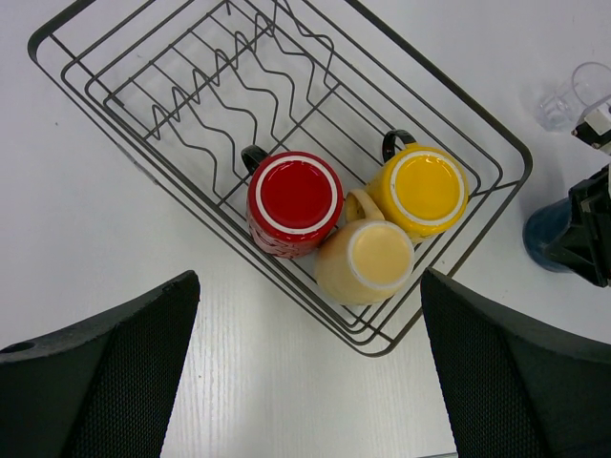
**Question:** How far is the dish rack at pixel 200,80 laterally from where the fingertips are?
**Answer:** 12.6 centimeters to the left

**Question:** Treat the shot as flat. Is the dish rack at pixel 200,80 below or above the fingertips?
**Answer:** above

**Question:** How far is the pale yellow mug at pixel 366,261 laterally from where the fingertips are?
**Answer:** 4.5 centimeters to the right

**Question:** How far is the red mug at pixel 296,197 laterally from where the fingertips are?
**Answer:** 1.0 centimeters to the left

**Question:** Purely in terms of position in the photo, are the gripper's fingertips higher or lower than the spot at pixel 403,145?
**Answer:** lower

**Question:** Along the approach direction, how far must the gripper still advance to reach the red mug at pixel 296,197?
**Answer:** 14.3 centimeters

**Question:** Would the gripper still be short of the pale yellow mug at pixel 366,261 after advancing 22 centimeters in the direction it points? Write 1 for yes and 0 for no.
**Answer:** 0

